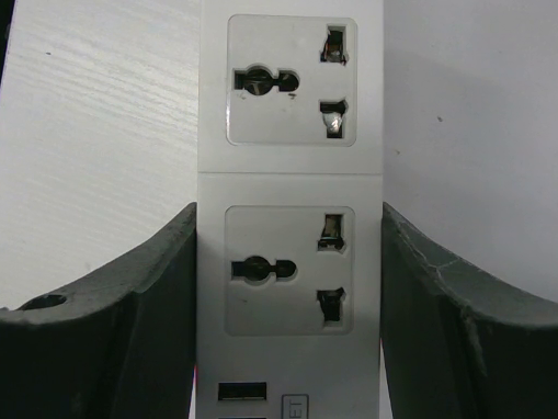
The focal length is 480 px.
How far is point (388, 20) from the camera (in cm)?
17.8
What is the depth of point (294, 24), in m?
0.123
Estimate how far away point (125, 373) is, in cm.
7.4
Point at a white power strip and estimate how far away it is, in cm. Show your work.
Position in the image: (292, 19)
Opposite edges: (198, 191), (380, 192)
Size in the image = √((380 − 198)² + (192 − 191)²) = 182 px
Physical size ≈ 4.7 cm
Depth = focal length × physical size / size in the image = 480 × 4.7 / 182 = 12.4 cm
